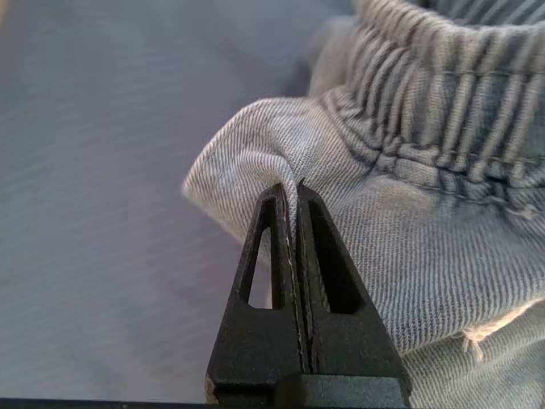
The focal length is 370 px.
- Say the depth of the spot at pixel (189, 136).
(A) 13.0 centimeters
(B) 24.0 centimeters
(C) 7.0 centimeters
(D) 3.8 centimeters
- (B) 24.0 centimeters
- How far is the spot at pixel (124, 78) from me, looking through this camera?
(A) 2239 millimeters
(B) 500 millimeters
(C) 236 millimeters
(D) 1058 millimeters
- (C) 236 millimeters
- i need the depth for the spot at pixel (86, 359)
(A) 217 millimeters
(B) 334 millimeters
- (A) 217 millimeters
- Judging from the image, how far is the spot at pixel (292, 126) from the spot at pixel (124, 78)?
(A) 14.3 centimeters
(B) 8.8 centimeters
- (A) 14.3 centimeters
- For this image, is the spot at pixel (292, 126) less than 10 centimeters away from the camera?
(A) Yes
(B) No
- (B) No
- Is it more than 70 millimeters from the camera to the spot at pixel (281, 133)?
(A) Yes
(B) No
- (A) Yes
